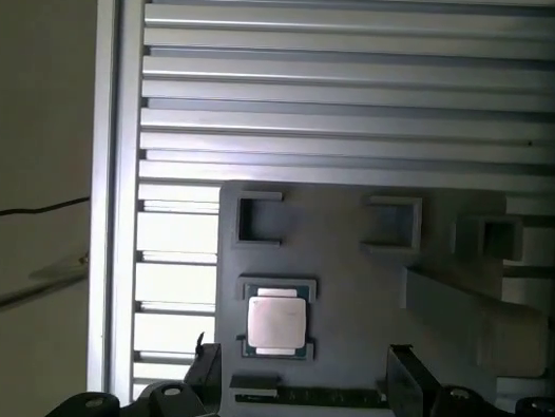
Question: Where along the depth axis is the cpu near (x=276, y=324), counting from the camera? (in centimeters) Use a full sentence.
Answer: The distance between the lens and the cpu near (x=276, y=324) is 30.0 centimeters.

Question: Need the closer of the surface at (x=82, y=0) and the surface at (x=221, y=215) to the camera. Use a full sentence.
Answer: Measured from the camera, the closer of the surface at (x=82, y=0) and the surface at (x=221, y=215) is the surface at (x=221, y=215).

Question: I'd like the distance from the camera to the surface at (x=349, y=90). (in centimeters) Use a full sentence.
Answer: In camera coordinates, the surface at (x=349, y=90) has a depth of 32.3 centimeters.

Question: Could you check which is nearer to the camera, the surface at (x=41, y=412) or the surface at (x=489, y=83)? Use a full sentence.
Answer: The nearer to the camera, of the surface at (x=41, y=412) and the surface at (x=489, y=83), is the surface at (x=489, y=83).

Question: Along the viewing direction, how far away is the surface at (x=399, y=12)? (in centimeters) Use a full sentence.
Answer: From the lens, the surface at (x=399, y=12) is about 32.3 centimeters away.

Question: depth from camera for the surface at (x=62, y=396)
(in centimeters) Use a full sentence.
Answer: The camera depth at the surface at (x=62, y=396) is 116.6 centimeters.

